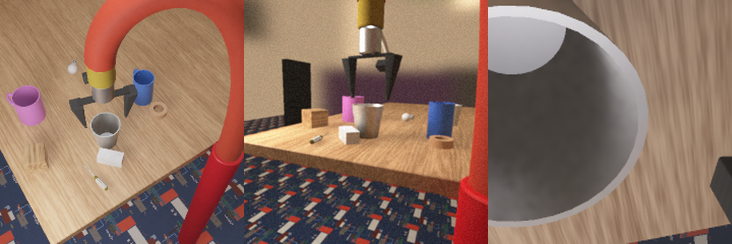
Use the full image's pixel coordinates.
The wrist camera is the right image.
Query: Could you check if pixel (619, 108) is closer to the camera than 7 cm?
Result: No.
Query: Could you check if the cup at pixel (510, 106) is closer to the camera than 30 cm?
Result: Yes.
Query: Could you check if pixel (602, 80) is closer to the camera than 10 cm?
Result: No.
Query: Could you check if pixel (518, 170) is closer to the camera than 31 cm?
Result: Yes.
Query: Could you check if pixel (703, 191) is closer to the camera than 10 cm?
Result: No.
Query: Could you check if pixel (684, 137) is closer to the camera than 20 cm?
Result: No.
